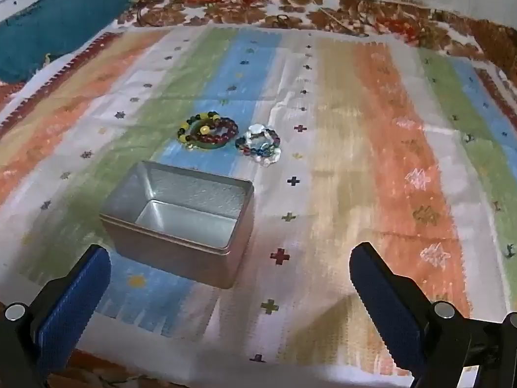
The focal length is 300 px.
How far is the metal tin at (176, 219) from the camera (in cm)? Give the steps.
Physical span ≈ 11.2 cm
Opposite edges: (162, 269), (191, 169)
Span in the image = sqrt((191 - 162)^2 + (269 - 169)^2) = 104 px
Distance from the camera = focal length * physical span / span in the image = 300 * 11.2 / 104 = 32.3 cm
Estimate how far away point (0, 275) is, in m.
0.28
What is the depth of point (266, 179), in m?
0.40
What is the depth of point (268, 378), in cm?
20.4
